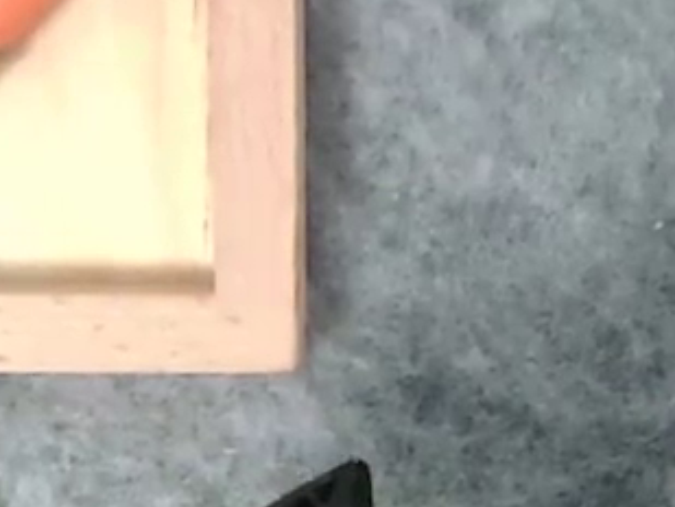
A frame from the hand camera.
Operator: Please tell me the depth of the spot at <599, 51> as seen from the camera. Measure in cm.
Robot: 12.4
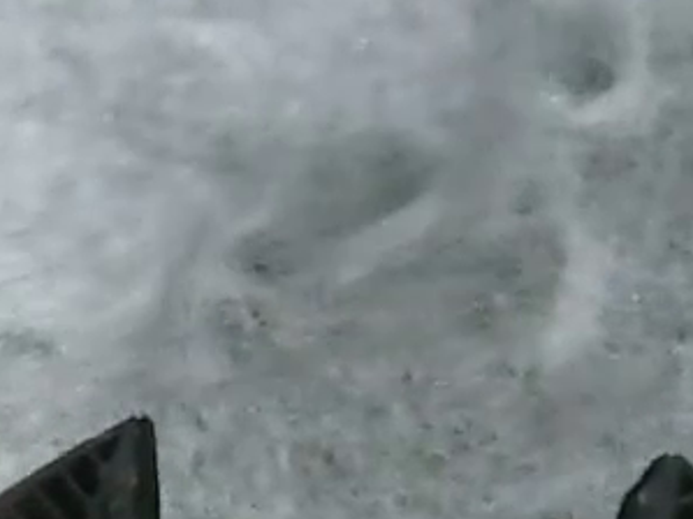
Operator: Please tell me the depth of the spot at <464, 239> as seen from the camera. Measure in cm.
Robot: 14.5
